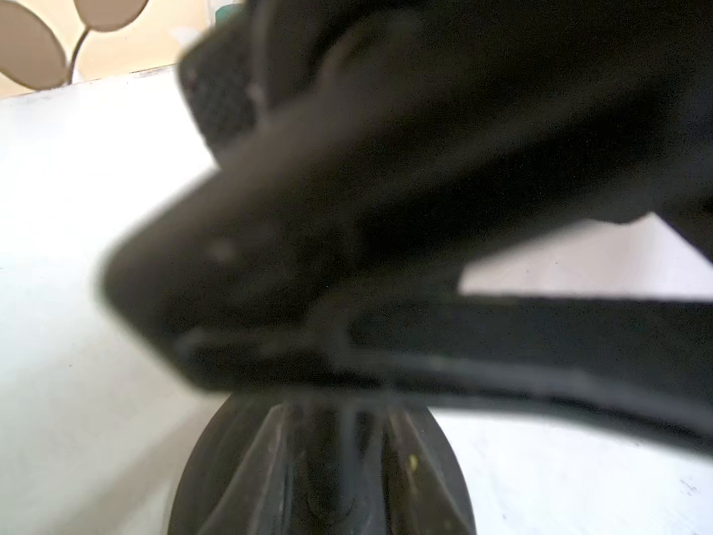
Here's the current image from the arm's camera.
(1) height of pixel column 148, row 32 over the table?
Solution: Its height is 2.7 centimetres.
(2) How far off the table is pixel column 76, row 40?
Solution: Its height is 3.1 centimetres.
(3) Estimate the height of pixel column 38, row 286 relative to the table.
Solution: Its height is 0.0 centimetres.
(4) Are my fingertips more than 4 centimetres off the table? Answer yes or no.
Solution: yes
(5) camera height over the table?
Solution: The camera is at 16.6 centimetres.
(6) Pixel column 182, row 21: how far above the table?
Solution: It's 3.4 centimetres up.
